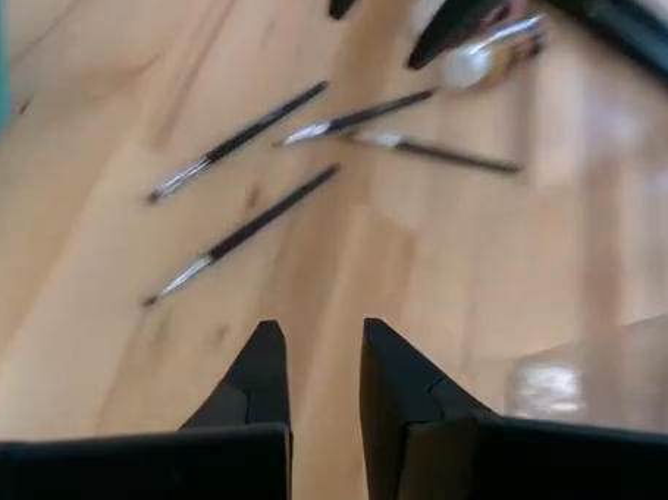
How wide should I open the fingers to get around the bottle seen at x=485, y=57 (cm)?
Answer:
~3.0 cm
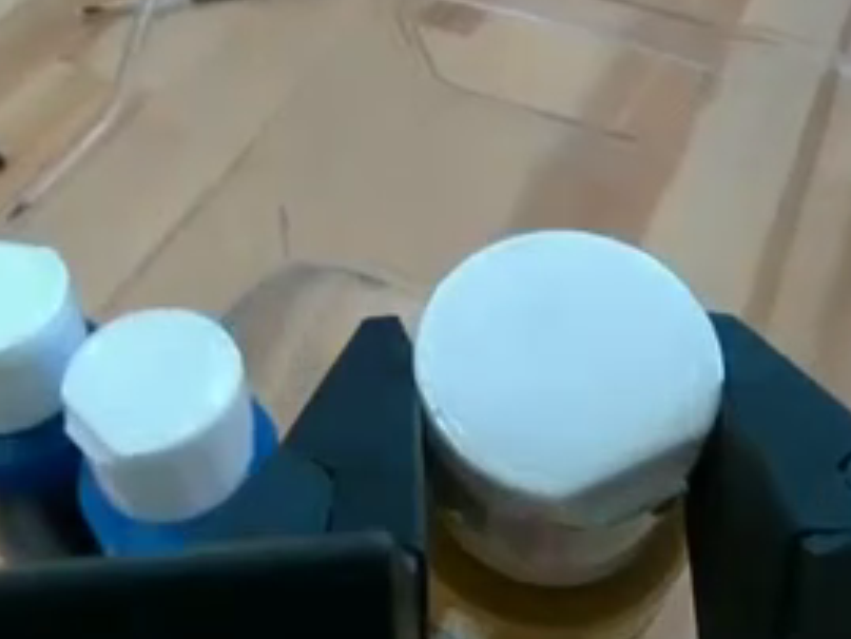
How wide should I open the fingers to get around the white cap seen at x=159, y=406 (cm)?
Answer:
~2.7 cm
